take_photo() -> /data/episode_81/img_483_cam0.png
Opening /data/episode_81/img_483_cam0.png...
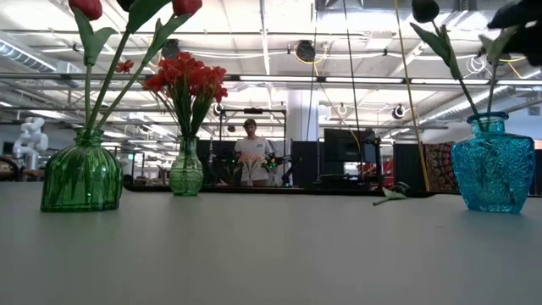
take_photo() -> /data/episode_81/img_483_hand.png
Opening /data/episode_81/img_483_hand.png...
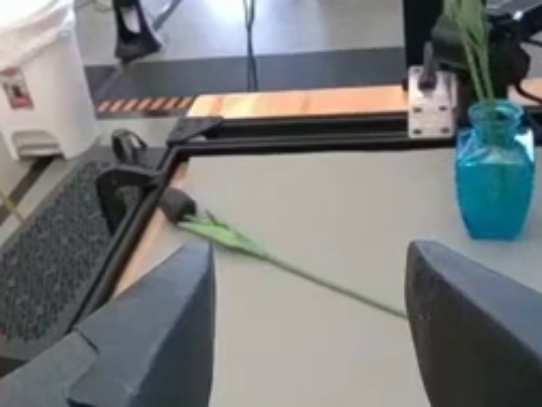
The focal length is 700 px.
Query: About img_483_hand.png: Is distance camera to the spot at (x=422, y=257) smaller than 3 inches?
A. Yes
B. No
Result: B
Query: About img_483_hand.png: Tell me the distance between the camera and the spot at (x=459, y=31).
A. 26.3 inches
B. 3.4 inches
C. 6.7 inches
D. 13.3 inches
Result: A
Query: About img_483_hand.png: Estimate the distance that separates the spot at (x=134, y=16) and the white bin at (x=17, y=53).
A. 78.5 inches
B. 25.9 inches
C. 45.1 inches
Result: C
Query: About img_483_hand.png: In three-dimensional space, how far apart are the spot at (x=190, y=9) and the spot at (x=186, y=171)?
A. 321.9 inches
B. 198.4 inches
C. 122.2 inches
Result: C
